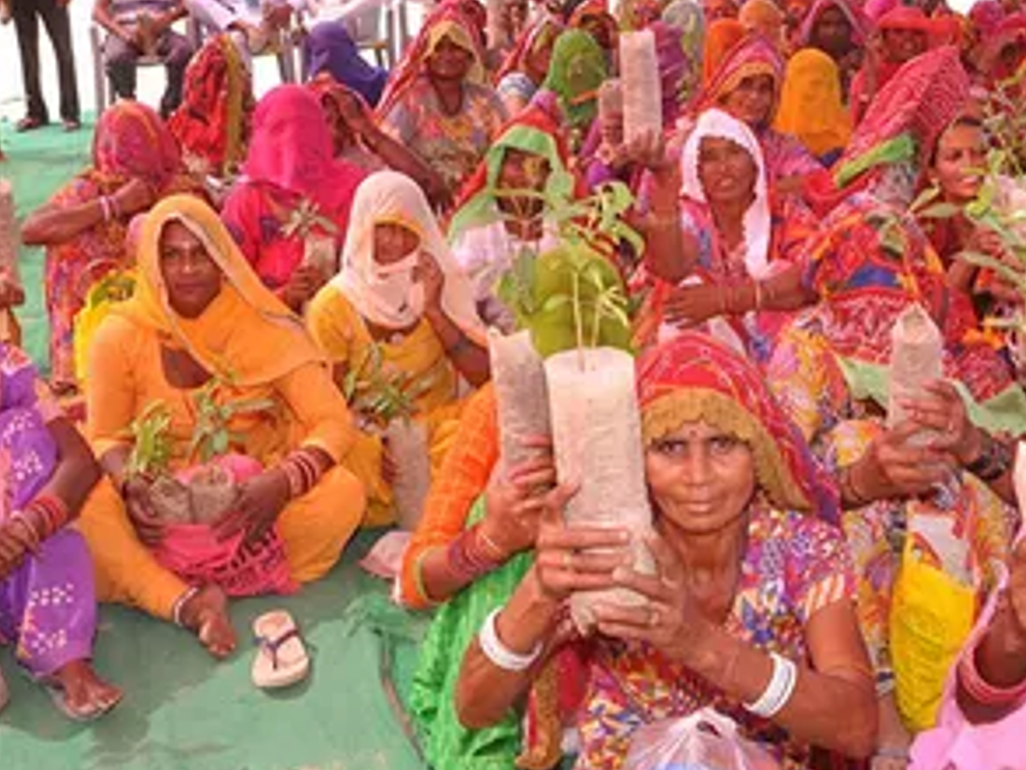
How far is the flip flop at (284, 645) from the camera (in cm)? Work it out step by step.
Edges: (280, 609), (280, 690)
Physical size: about 19.9 cm
Apparent size = 690 - 609 = 81 px
Focal length: about 1490 px
Depth = focal length * physical size / apparent size = 1490 * 19.9 / 81 = 366.1 cm
